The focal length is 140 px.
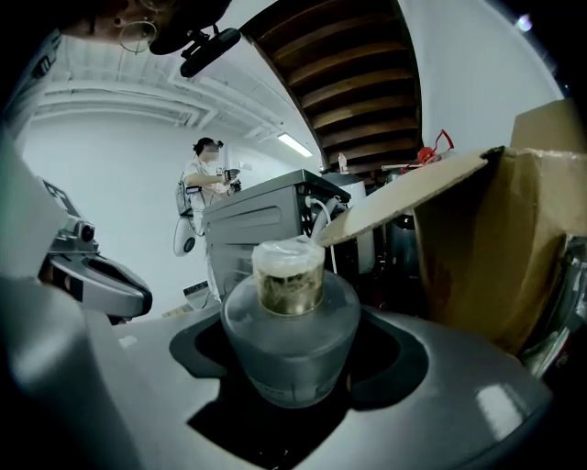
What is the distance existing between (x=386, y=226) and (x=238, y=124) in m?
2.701

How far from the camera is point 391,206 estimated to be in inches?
4.18

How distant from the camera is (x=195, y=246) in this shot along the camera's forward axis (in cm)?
158.7

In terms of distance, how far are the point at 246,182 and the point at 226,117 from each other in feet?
3.740

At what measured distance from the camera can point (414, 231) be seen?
0.831 meters

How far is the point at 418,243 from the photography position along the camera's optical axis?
39.2 centimetres

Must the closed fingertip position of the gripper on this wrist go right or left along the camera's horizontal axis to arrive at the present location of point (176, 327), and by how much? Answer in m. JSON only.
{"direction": "left", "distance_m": 0.057}

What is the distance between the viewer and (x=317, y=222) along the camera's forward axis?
31.2 cm

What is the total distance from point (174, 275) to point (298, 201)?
6.123 ft

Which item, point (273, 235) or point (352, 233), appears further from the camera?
point (273, 235)

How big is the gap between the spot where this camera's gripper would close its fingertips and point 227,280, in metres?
0.516

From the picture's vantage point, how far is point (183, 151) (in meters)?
1.416

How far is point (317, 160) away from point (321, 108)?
2.995 meters

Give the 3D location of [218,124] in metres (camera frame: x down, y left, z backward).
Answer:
(-1.775, 1.211, -1.747)

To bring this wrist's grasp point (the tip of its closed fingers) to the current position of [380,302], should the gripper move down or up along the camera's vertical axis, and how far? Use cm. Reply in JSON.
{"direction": "down", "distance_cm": 28.9}

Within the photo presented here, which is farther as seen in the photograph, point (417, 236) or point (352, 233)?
point (417, 236)

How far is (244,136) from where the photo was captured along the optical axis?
7.177 feet

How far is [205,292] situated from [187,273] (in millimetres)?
337

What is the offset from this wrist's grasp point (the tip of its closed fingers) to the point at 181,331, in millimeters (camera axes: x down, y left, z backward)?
(0, 53, 54)

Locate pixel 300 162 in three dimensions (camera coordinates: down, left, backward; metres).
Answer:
(-2.078, -0.204, -3.759)

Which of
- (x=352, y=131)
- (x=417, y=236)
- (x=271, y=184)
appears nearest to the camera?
(x=271, y=184)

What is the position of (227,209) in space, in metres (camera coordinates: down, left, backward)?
(-0.082, 0.223, -0.444)

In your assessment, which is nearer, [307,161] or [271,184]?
[271,184]

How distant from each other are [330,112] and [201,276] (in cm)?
259.8

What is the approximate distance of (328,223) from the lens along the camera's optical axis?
0.307m

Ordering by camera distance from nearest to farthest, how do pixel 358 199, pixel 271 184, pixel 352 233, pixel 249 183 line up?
pixel 352 233
pixel 271 184
pixel 358 199
pixel 249 183

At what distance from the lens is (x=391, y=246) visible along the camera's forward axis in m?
0.995
